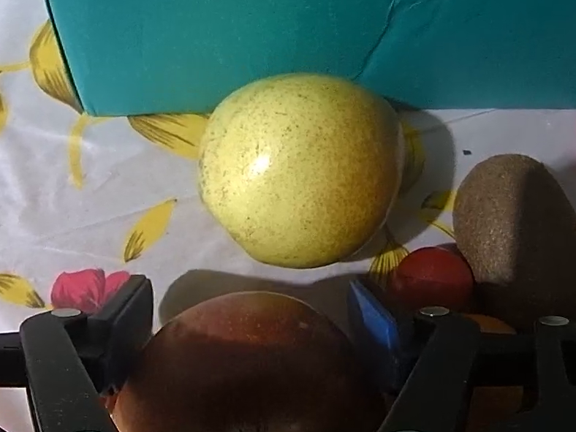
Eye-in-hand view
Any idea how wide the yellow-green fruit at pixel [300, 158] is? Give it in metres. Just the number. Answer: 0.06
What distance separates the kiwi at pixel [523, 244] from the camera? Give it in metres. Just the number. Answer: 0.15
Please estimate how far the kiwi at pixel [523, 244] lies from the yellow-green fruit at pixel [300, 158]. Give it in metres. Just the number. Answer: 0.08
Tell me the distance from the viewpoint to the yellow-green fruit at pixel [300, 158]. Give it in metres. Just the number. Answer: 0.14
